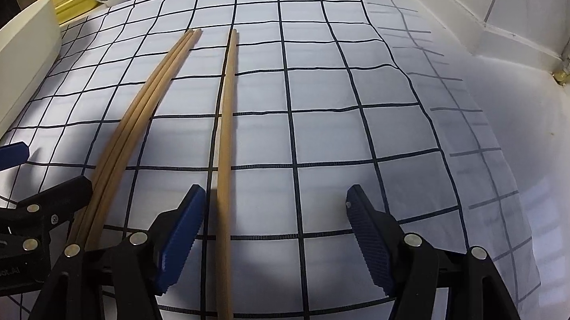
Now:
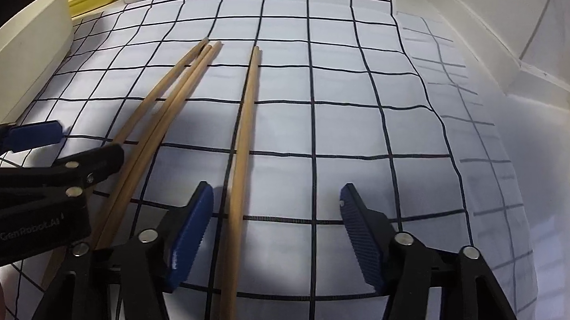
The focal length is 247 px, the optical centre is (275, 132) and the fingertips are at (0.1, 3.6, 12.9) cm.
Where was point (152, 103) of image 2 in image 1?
[143, 85]
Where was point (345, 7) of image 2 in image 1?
out of view
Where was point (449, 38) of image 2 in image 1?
[414, 9]
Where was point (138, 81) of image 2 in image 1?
[128, 69]
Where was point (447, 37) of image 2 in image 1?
[412, 8]
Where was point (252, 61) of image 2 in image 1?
[230, 41]
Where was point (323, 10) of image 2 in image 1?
out of view
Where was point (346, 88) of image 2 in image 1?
[316, 56]
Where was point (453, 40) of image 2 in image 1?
[418, 11]
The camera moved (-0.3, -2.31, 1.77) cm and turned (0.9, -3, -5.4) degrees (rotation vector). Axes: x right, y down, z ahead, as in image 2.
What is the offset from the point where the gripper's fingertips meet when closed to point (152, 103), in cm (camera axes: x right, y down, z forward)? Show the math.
Same point in image 1: (143, 85)
Lens distortion: too large to triangulate
Estimated depth ≈ 16.1 cm
Right of the camera ≈ -8.9 cm
Down from the camera ≈ -2.1 cm
From the fingertips = (right, down, depth) - fingertips = (-8.9, -2.1, 16.1) - (0.1, 3.6, 12.9) = (-9.0, -5.7, 3.2) cm
Would closing now pinch that exact spot? no
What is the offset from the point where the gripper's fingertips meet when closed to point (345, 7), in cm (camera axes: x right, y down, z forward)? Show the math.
Same point in image 1: out of view, so can't triangulate
Estimated depth ≈ 22.9 cm
Right of the camera ≈ 7.4 cm
Down from the camera ≈ -13.3 cm
From the fingertips = (right, down, depth) - fingertips = (7.4, -13.3, 22.9) - (0.1, 3.6, 12.9) = (7.3, -16.9, 10.0) cm
Would closing now pinch that exact spot? no
